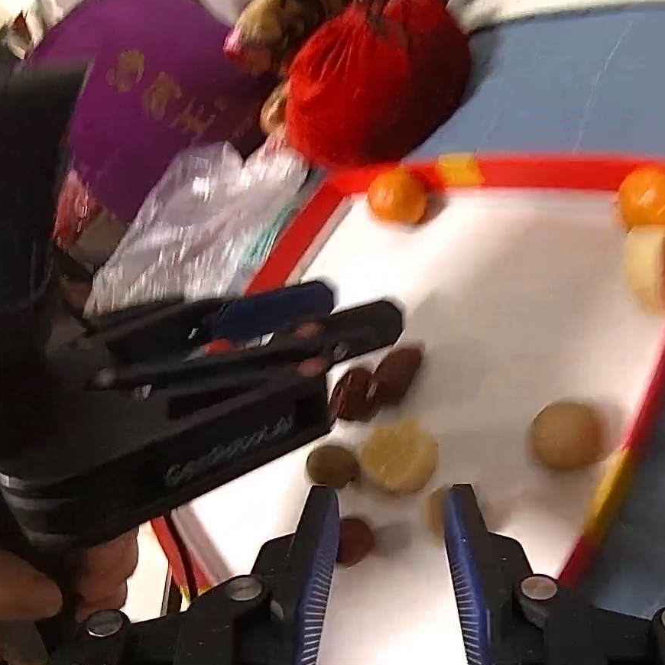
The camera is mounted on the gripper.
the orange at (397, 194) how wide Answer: 0.034 metres.
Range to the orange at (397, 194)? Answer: 0.252 metres.
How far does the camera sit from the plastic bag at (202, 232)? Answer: 0.379 metres.
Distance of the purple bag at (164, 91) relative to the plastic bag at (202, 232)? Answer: 0.195 metres.
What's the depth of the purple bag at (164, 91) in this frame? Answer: 0.395 metres.
